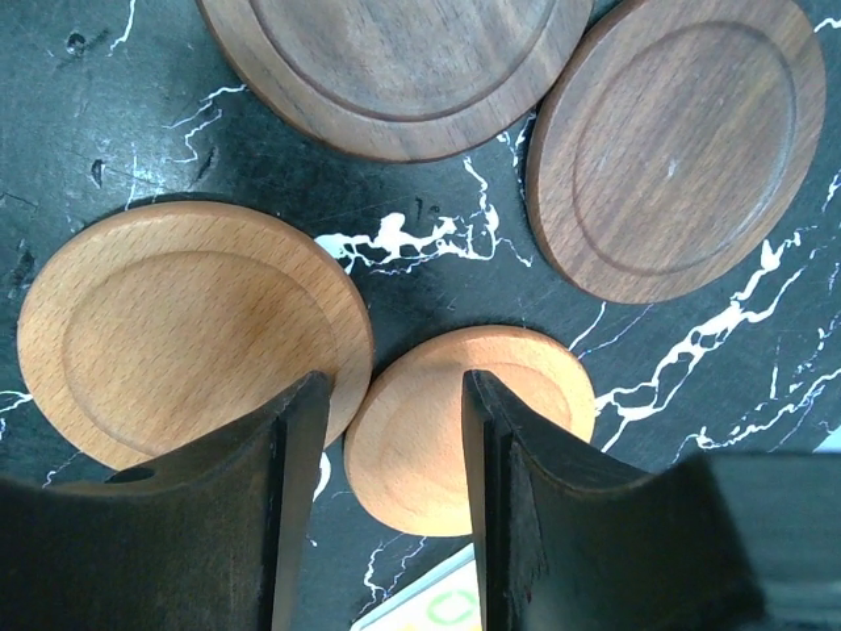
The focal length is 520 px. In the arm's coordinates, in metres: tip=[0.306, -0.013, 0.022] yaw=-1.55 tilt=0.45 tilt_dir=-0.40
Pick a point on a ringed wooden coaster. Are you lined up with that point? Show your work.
Ringed wooden coaster: pixel (179, 312)
Where the gripper would land: (389, 365)
Gap right in the picture ≈ -0.055 m
Gap up in the picture ≈ 0.024 m
Picture right, in the arm's axes = (cos(yaw), sin(yaw)) = (cos(-1.55), sin(-1.55)) = (0.021, -1.000)
Picture up, in the arm's axes = (-sin(yaw), cos(yaw)) = (1.000, 0.021)
Move = gap right · picture right + gap up · picture up = -0.055 · (0.021, -1.000) + 0.024 · (1.000, 0.021) = (0.023, 0.056) m
Goal = tip + move = (0.306, -0.013) + (0.023, 0.056) = (0.329, 0.043) m
Length of the move = √(0.023² + 0.056²) = 0.061 m
Lined up (within 0.02 m)? 0.061 ≥ 0.02, so no
